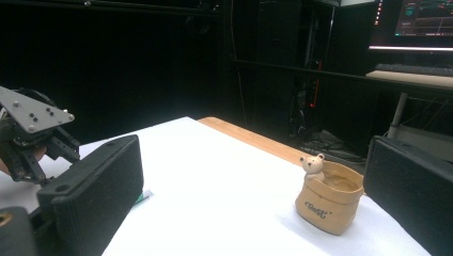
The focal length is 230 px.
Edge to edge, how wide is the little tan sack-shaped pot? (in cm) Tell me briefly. I'd put it at 7.4 cm.
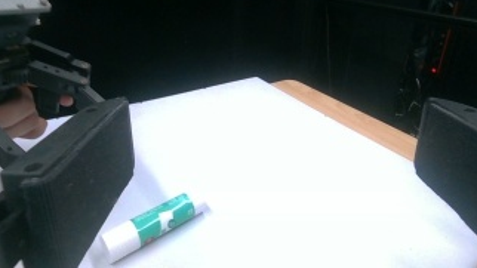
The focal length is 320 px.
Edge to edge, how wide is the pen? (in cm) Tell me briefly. I'd put it at 2.5 cm.
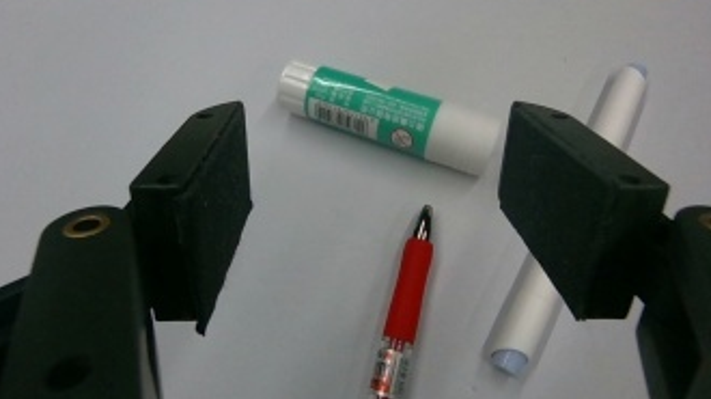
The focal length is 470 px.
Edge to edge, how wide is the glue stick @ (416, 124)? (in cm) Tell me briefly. I'd put it at 2.6 cm.
